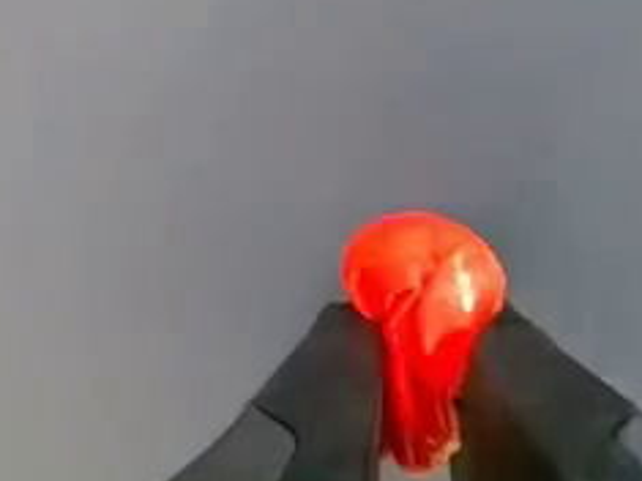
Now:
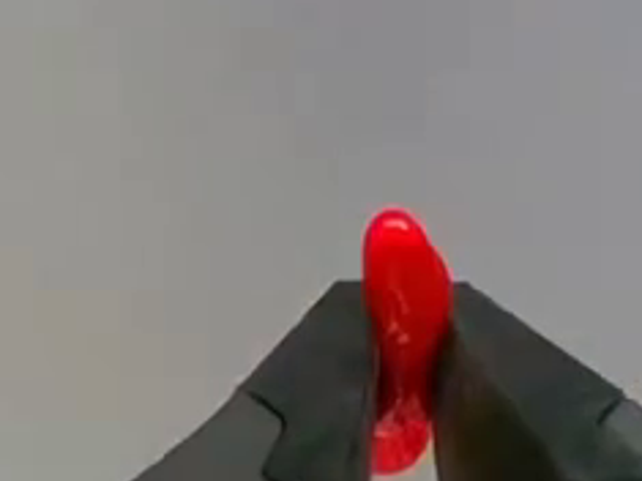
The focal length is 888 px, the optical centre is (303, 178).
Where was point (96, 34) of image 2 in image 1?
out of view
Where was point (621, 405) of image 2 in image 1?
on the gripper
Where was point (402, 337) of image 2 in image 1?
on the gripper
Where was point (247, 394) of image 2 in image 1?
on the gripper
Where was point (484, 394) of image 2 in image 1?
on the gripper
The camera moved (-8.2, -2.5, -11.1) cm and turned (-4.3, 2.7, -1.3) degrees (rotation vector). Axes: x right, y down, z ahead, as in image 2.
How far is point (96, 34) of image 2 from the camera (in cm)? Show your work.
Match in image 1: out of view, so can't triangulate
Estimated depth ~ 16.4 cm
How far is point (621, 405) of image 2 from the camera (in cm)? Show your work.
Match in image 1: it moves with the camera, so can't triangulate
Estimated depth ~ 7.3 cm
